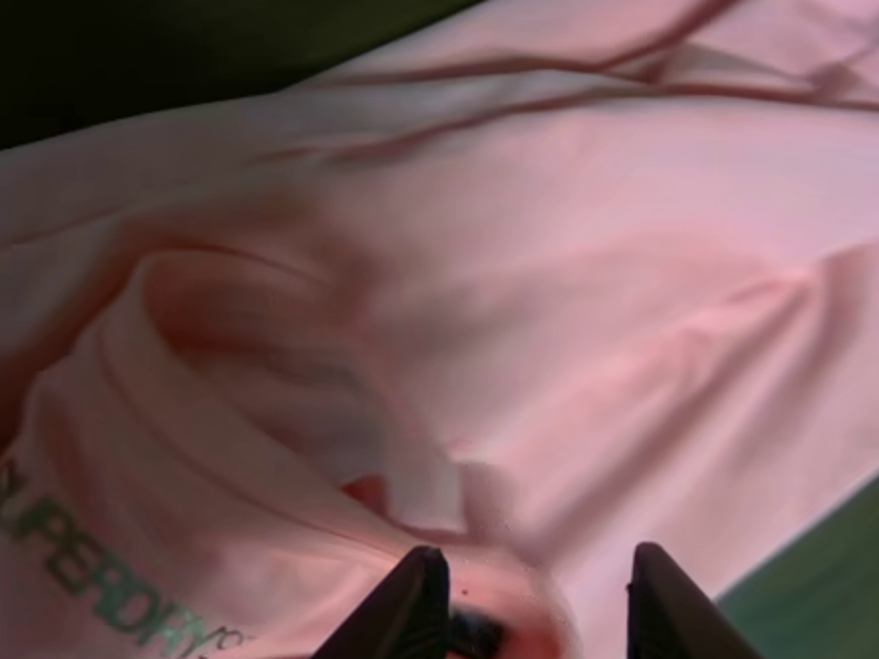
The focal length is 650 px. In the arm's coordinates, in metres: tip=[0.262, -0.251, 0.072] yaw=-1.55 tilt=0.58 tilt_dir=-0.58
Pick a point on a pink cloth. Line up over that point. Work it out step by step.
Pink cloth: at (526, 298)
Where the gripper would land: (442, 503)
Offset right in the image ≈ 0.026 m
Offset up in the image ≈ 0.047 m
Image right, in the arm's axes = (cos(yaw), sin(yaw)) = (cos(-1.55), sin(-1.55)) = (0.021, -1.000)
Image up, in the arm's axes = (-sin(yaw), cos(yaw)) = (1.000, 0.021)
Move = offset right * image right + offset up * image up = 0.026 * (0.021, -1.000) + 0.047 * (1.000, 0.021) = (0.048, -0.025) m
Goal = tip + move = (0.262, -0.251) + (0.048, -0.025) = (0.310, -0.276) m
Length of the move = sqrt(0.048^2 + (-0.025)^2) = 0.054 m
Lined up before moving (within 0.02 m)? 0.054 >= 0.02, so no
